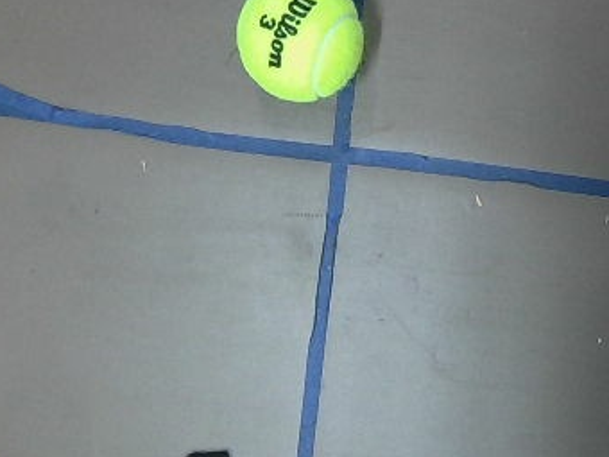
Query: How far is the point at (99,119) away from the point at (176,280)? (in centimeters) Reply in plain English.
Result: A string stretched from the point at (99,119) to the point at (176,280) would measure 10.6cm.
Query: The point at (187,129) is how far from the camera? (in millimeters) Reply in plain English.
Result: Looking through the camera, the point at (187,129) is about 515mm away.
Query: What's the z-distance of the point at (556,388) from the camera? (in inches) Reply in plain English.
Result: Relative to the camera, the point at (556,388) sits at a depth of 19.3in.
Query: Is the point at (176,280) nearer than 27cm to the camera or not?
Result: Nope
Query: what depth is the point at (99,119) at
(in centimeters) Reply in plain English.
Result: The point at (99,119) lies at roughly 52.6cm from the camera.
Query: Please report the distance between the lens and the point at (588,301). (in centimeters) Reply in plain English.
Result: Looking through the camera, the point at (588,301) is about 47.9cm away.
